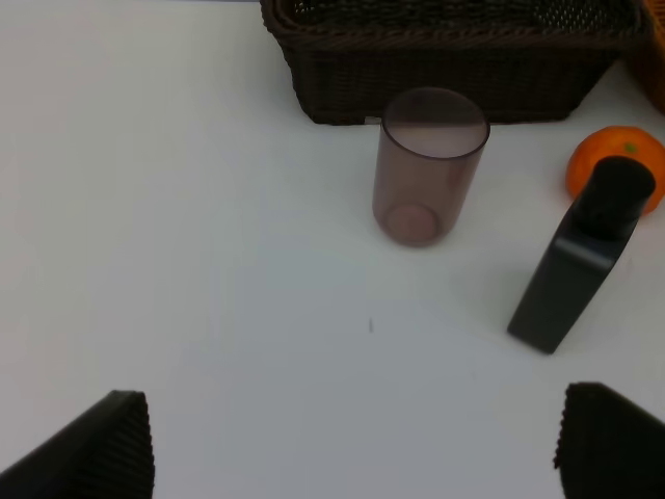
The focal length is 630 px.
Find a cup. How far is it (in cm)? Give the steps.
Location: (434, 132)
Opposite edges: (392, 238), (449, 90)
Size in the image = sqrt((449 - 392)^2 + (238 - 90)^2) = 159 px
Physical size: about 11.0 cm
Depth = focal length * physical size / size in the image = 630 * 11.0 / 159 = 43.6 cm
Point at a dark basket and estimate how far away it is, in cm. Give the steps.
Location: (527, 57)
Opposite edges: (288, 62), (611, 62)
Size in the image = 611 - 288 = 323 px
Physical size: about 24.1 cm
Depth = focal length * physical size / size in the image = 630 * 24.1 / 323 = 47.0 cm
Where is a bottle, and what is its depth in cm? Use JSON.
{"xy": [592, 236], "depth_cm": 33.8}
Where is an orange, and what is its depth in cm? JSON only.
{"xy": [631, 142], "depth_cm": 46.3}
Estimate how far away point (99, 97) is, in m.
0.53
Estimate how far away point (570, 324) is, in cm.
37.9
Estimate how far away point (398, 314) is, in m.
0.43
